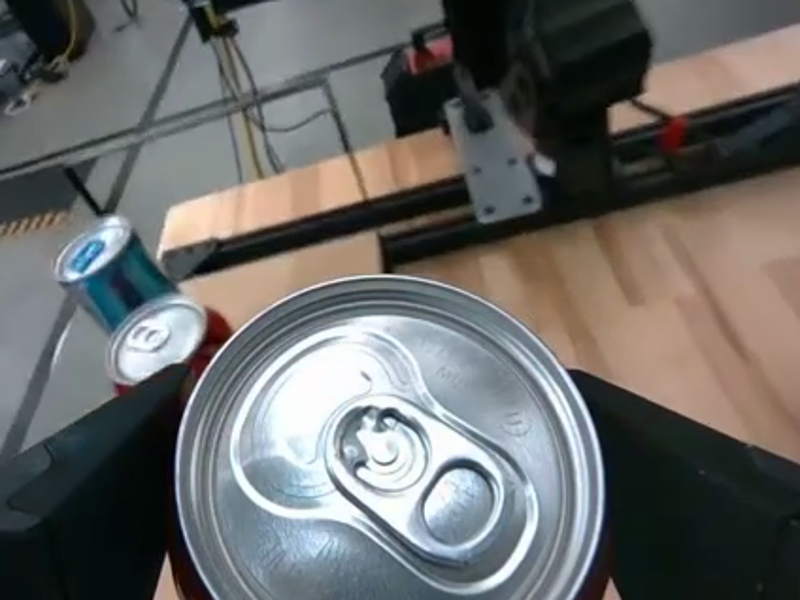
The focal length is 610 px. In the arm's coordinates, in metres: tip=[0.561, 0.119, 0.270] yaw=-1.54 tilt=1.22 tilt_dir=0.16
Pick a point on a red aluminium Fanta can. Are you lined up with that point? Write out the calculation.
Red aluminium Fanta can: pixel (393, 451)
Going straight down, the gripper lands at: (377, 393)
Error right in the image ~ 0.006 m
Error up in the image ~ -0.024 m
Image right, in the arm's axes = (cos(yaw), sin(yaw)) = (cos(-1.54), sin(-1.54)) = (0.031, -1.000)
Image up, in the arm's axes = (-sin(yaw), cos(yaw)) = (1.000, 0.031)
Move = error right * image right + error up * image up = 0.006 * (0.031, -1.000) + (-0.024) * (1.000, 0.031) = (-0.024, -0.007) m
Target = tip + move = (0.561, 0.119) + (-0.024, -0.007) = (0.537, 0.112) m
Length of the move = sqrt((-0.024)**2 + (-0.007)**2) = 0.025 m
Lined up (within 0.02 m)? 0.025 >= 0.02, so no
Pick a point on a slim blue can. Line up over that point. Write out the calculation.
Slim blue can: pixel (104, 266)
Going straight down, the gripper lands at: (377, 393)
Error right in the image ~ -0.165 m
Error up in the image ~ 0.190 m
Image right, in the arm's axes = (cos(yaw), sin(yaw)) = (cos(-1.54), sin(-1.54)) = (0.031, -1.000)
Image up, in the arm's axes = (-sin(yaw), cos(yaw)) = (1.000, 0.031)
Move = error right * image right + error up * image up = -0.165 * (0.031, -1.000) + 0.190 * (1.000, 0.031) = (0.185, 0.171) m
Target = tip + move = (0.561, 0.119) + (0.185, 0.171) = (0.746, 0.290) m
Length of the move = sqrt(0.185**2 + 0.171**2) = 0.252 m
Lined up already (within 0.02 m)? 0.252 >= 0.02, so no
